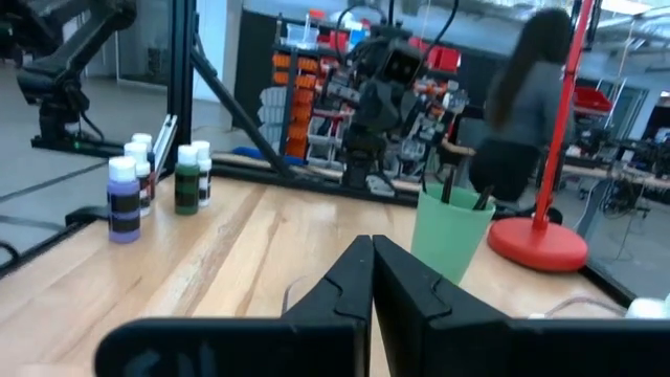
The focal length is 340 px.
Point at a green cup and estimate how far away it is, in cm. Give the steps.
Location: (450, 225)
Opposite edges: (417, 213), (477, 244)
Span in the image = sqrt((477 - 417)**2 + (244 - 213)**2) = 68 px
Real span ~ 7.3 cm
Distance from the camera = focal length * real span / span in the image = 340 * 7.3 / 68 = 36.5 cm
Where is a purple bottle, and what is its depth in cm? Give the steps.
Location: (124, 183)
Opposite edges: (123, 157), (123, 243)
Span in the image = 243 - 157 = 86 px
Real span ~ 10.3 cm
Distance from the camera = focal length * real span / span in the image = 340 * 10.3 / 86 = 40.7 cm
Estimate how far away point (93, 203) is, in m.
2.188
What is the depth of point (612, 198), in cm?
273.9
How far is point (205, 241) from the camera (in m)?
0.443
